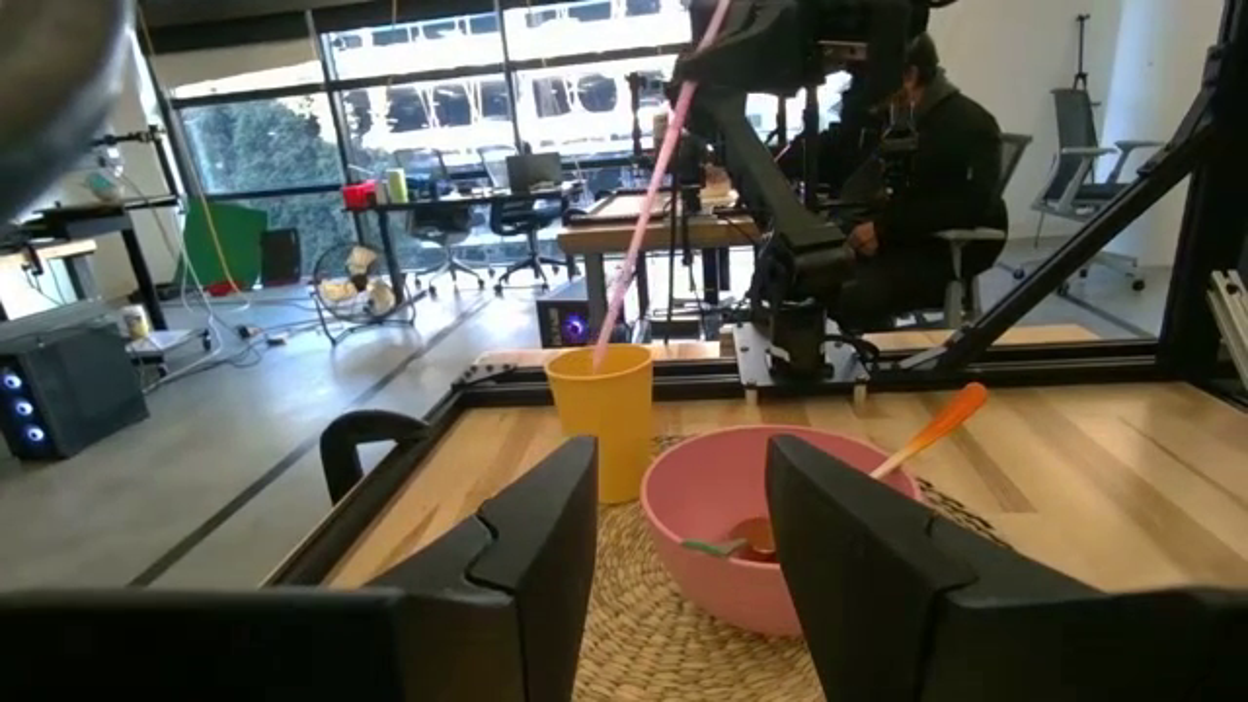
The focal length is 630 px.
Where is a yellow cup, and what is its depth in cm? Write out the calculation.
Location: (599, 418)
Endpoints: (562, 425), (654, 422)
Span in the image = √((654 - 562)² + (425 - 422)²) = 92 px
True span ≈ 6.7 cm
Depth = focal length · true span / span in the image = 630 · 6.7 / 92 = 45.9 cm
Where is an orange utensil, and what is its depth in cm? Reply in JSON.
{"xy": [935, 429], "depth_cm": 36.6}
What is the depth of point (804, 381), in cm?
65.1
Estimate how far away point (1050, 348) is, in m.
0.659
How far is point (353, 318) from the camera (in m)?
4.337
